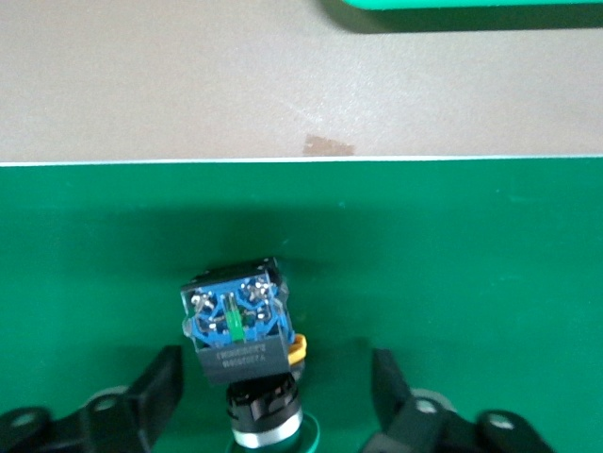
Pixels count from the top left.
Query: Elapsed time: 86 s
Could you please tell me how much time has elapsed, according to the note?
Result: The elapsed time is 86 seconds.
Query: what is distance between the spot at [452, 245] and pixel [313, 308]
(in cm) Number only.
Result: 6.4
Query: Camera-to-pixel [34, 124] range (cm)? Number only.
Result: 21.2
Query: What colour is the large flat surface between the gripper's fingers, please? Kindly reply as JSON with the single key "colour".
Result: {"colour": "green"}
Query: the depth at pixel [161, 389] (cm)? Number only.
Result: 12.9
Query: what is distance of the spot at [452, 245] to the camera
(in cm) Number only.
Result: 15.1
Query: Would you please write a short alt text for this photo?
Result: Small electrical component between robot gripper fingers
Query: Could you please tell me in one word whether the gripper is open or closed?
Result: Open
